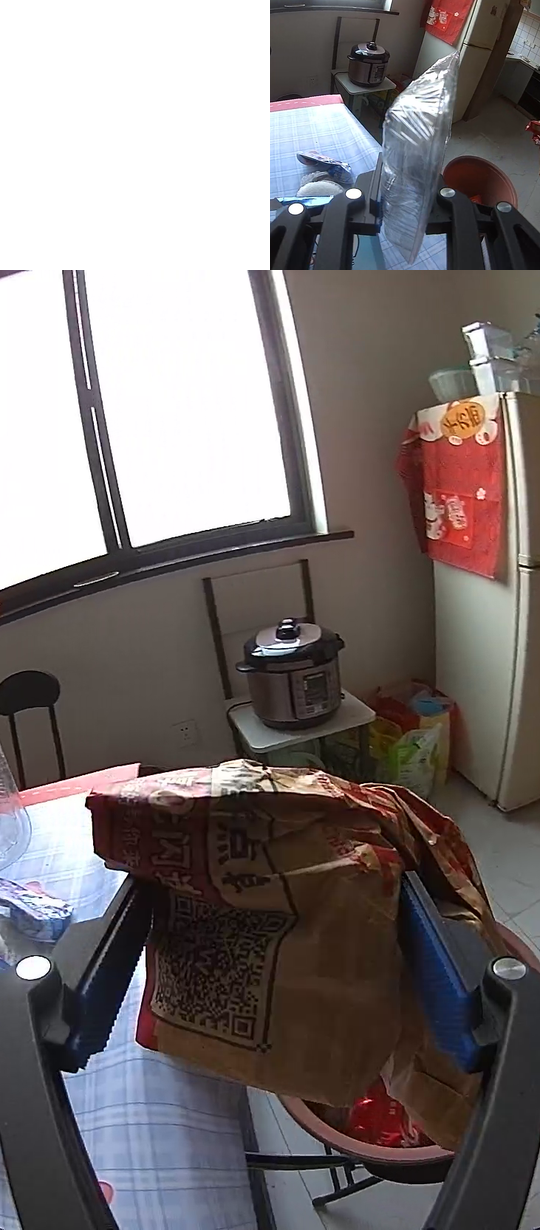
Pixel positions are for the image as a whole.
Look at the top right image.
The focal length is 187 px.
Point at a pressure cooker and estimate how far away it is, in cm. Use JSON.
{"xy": [368, 63], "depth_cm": 117.2}
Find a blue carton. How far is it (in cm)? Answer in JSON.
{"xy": [365, 254], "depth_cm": 19.5}
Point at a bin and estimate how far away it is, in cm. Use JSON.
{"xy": [483, 177], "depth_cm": 54.7}
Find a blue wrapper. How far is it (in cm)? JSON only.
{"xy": [325, 160], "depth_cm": 31.6}
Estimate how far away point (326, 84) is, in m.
1.50
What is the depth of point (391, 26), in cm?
153.3
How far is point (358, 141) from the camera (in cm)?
44.3
